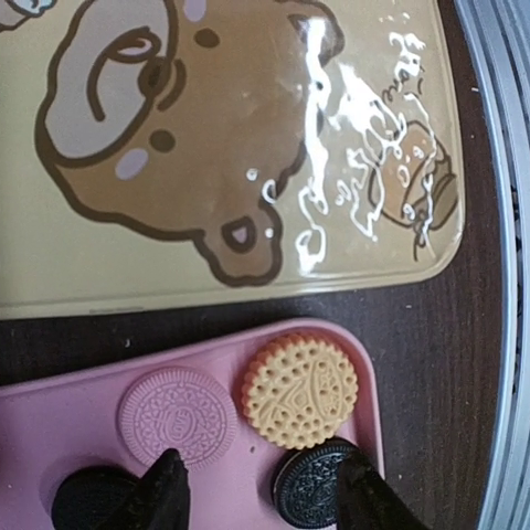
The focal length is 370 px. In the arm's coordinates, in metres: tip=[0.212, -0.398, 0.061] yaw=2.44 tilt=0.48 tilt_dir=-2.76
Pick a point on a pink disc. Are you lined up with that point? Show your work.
Pink disc: at (176, 407)
Spot straight below the gripper: (234, 413)
Offset right in the picture ≈ -0.023 m
Offset up in the picture ≈ 0.004 m
Picture right, in the arm's axes = (cos(yaw), sin(yaw)) = (cos(2.44), sin(2.44)) = (-0.764, 0.645)
Picture up, in the arm's axes = (-sin(yaw), cos(yaw)) = (-0.645, -0.764)
Move = offset right * picture right + offset up * picture up = -0.023 * (-0.764, 0.645) + 0.004 * (-0.645, -0.764) = (0.015, -0.018) m
Goal = tip + move = (0.212, -0.398) + (0.015, -0.018) = (0.227, -0.416) m
Distance to move = sqrt(0.015^2 + (-0.018)^2) = 0.023 m
Lined up (within 0.02 m)? 0.023 >= 0.02, so no
